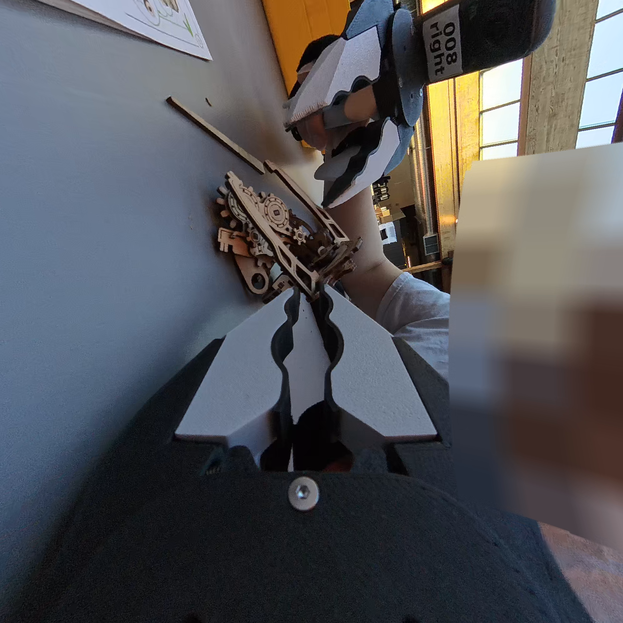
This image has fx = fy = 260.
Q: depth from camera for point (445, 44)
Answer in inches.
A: roughly 7.8 in
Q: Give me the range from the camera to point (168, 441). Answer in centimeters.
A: roughly 6.3 cm
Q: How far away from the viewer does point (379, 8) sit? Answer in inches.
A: roughly 6.7 in
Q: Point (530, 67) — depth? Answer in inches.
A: roughly 122.6 in
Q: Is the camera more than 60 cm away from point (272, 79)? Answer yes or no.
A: no
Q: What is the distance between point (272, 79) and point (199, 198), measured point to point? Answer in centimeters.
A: roughly 28.5 cm
